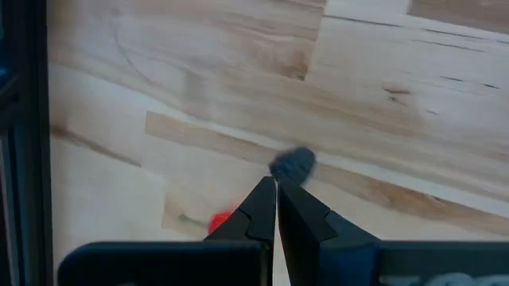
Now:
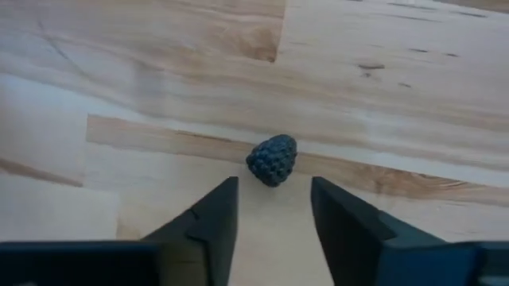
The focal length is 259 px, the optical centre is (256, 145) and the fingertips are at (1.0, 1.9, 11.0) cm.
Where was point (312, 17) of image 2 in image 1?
[343, 41]
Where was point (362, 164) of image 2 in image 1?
[376, 180]
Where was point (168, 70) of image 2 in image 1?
[211, 80]
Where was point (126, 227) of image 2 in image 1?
[171, 204]
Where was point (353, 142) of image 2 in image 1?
[371, 159]
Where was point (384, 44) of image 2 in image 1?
[414, 70]
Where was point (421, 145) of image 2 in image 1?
[438, 170]
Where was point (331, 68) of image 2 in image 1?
[357, 90]
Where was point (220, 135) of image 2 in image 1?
[250, 139]
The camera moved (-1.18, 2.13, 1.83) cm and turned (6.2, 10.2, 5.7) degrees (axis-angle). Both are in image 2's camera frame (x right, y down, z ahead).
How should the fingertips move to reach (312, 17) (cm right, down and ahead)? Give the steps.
Same point in image 1: (343, 41)
Lens distortion: small
With the camera's turn undone = (343, 41) rotated by (-6.2, -10.2, -5.7) degrees = (283, 70)
Parallax in y = 70 − 17 = 53 px
Pixels from centre = 70 − 145 = -75 px
Depth = (focal length × move down − pixels from centre × move ahead) ÷ parallax = (259 × 2.13 − (-75) × 1.83) ÷ 53 = (551.67 − (-137.25)) ÷ 53 = 688.92 ÷ 53 = 13.0 cm
Right of the camera = (x − centre x) × depth ÷ focal length = (312 − 256) × 13.0 ÷ 259 = 2.8 cm
Down from the camera = (y − centre y) × depth ÷ focal length = (17 − 145) × 13.0 ÷ 259 = -6.4 cm
From the fingertips = (right, down, depth) − fingertips = (2.8, -6.4, 13.0) − (1.0, 1.9, 11.0) = (1.8, -8.3, 2.0) cm
Would the fingertips close on that exact spot? no
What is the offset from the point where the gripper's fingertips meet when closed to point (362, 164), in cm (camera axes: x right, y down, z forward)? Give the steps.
Same point in image 1: (376, 180)
Lens distortion: small
With the camera's turn undone = (376, 180) rotated by (-6.2, -10.2, -5.7) degrees = (329, 196)
Parallax in x = 329 − 362 = -33 px
Pixels from centre = 329 − 256 = 73 px
Depth = (focal length × move right − pixels from centre × move ahead) ÷ parallax = (259 × (-1.18) − 73 × 1.83) ÷ (-33) = (-305.62 − 133.59) ÷ (-33) = -439.21 ÷ (-33) = 13.3 cm
Right of the camera = (x − centre x) × depth ÷ focal length = (362 − 256) × 13.3 ÷ 259 = 5.4 cm
Down from the camera = (y − centre y) × depth ÷ focal length = (164 − 145) × 13.3 ÷ 259 = 1.0 cm
From the fingertips = (right, down, depth) − fingertips = (5.4, 1.0, 13.3) − (1.0, 1.9, 11.0) = (4.4, -0.9, 2.3) cm
Would the fingertips close on that exact spot? no
